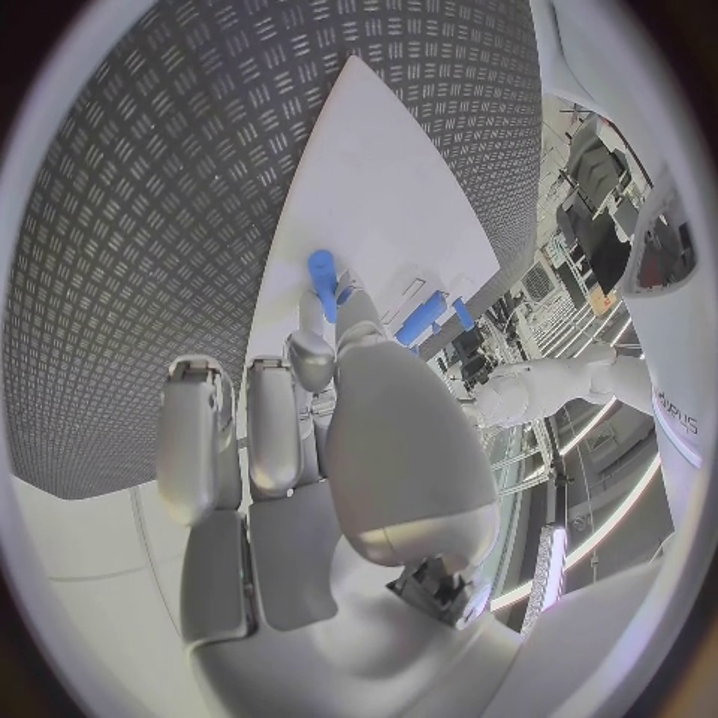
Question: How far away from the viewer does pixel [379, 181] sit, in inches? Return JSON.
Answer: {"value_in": 3.5}

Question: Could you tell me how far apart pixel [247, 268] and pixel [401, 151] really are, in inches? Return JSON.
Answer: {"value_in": 3.7}

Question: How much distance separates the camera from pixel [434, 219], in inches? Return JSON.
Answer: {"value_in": 5.1}

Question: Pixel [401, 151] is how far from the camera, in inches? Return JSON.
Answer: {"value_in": 3.1}

